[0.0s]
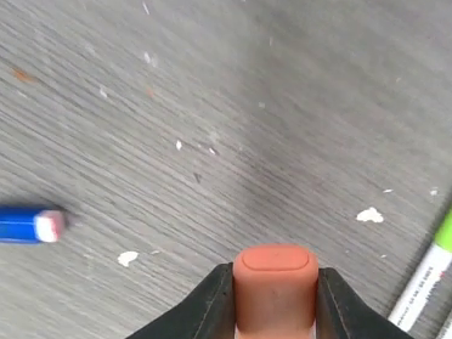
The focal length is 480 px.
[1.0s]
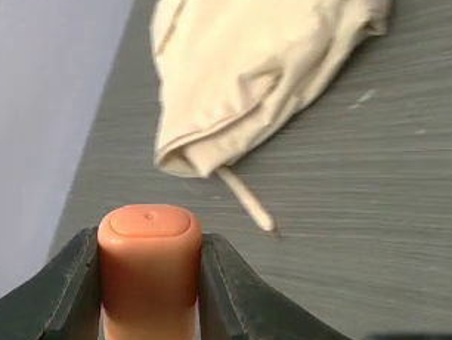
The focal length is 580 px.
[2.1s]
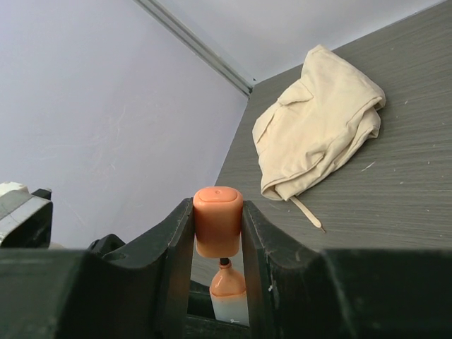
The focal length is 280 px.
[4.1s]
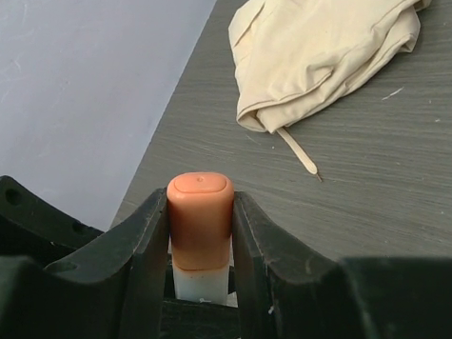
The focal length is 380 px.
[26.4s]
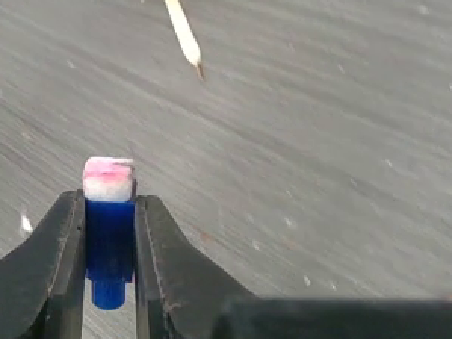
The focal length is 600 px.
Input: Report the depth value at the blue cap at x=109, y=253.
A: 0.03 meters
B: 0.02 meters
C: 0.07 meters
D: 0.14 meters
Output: D
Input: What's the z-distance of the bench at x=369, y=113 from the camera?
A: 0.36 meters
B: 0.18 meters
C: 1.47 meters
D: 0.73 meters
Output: A
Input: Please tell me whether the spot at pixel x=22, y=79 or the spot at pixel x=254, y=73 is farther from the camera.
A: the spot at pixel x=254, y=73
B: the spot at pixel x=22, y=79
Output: B
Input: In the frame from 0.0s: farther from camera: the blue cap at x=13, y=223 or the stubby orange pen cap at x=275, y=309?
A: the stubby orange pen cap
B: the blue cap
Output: B
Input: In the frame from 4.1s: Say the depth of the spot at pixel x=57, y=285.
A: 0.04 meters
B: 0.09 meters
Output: A
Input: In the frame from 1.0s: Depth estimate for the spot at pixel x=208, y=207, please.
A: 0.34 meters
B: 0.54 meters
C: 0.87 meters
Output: B
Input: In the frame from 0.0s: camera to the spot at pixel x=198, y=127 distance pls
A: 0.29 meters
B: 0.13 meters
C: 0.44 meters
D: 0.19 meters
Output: D
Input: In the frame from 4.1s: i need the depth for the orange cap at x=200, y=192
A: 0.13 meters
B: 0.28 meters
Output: A
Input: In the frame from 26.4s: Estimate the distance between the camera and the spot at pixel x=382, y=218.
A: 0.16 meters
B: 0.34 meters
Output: B
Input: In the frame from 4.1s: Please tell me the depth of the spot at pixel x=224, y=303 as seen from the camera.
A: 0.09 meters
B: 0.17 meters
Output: B
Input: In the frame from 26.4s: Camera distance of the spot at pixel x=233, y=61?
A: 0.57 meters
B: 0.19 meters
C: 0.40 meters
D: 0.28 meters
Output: C
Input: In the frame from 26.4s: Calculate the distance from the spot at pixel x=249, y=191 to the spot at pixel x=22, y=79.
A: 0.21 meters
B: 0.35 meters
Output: A
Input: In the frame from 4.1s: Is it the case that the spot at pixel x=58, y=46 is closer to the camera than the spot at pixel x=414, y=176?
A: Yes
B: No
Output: B
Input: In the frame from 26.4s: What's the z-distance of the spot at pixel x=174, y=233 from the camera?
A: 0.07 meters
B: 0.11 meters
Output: B
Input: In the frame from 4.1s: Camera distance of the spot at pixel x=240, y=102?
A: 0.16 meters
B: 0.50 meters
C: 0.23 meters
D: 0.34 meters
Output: B
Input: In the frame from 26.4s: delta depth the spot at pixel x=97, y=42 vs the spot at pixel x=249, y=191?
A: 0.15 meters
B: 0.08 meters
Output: B
